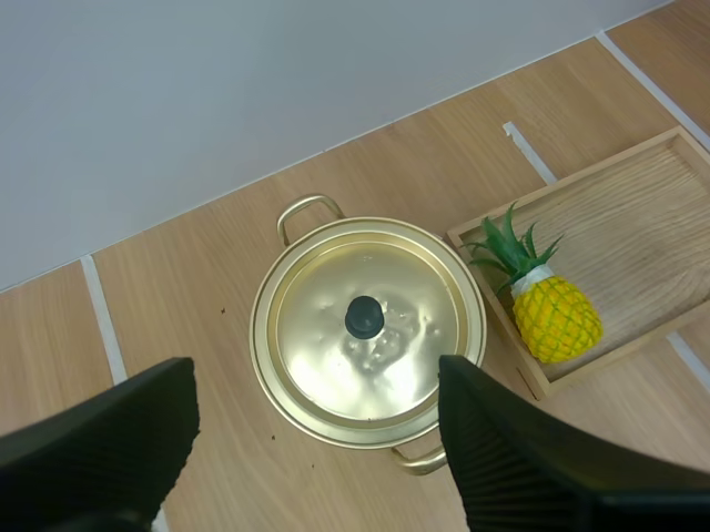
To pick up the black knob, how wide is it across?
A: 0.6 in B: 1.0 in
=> B
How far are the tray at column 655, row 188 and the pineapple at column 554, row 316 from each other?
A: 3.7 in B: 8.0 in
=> B
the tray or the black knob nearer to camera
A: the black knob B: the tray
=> A
